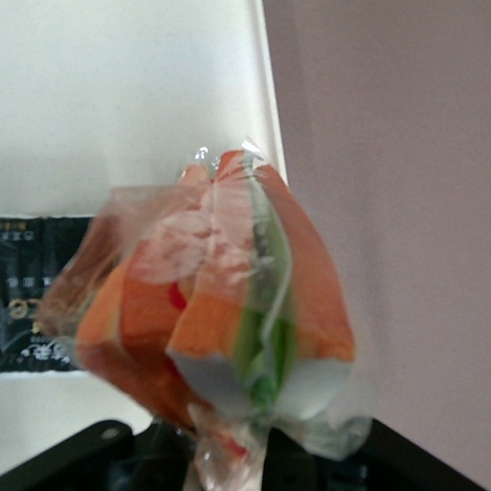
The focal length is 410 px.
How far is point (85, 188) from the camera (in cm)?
20.2
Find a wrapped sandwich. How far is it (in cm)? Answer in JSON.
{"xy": [216, 308], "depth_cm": 10.0}
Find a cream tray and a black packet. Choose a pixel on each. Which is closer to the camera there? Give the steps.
Cream tray: at (93, 97), depth ~ 20.2 cm
Black packet: at (24, 296), depth ~ 17.0 cm
Compare the depths: 17.0 < 20.2
Closer: black packet
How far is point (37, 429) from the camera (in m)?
0.201
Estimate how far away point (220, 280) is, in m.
0.107
